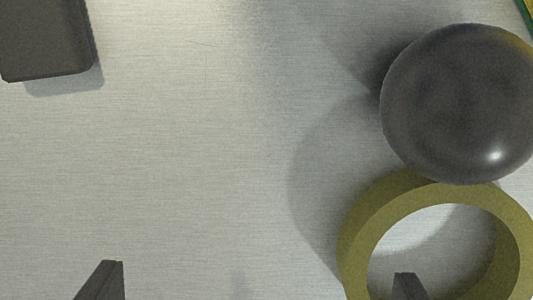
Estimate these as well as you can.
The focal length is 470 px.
What is the current distance between the fingertips and point x=512, y=189? Answer in a sentence. -> The distance separating point x=512, y=189 from the fingertips is 17.7 cm.
Estimate the distance from the camera to the ball at x=460, y=104. Answer in a sentence. -> The estimated depth of the ball at x=460, y=104 from the camera is 16.5 cm.
In the end effector's frame, where vertically is the ball at x=460, y=104 compared with the gripper's line of pointing? Answer in a sentence. -> To line the gripper up with the ball at x=460, y=104 in its own frame, it must move 4.1 cm up.
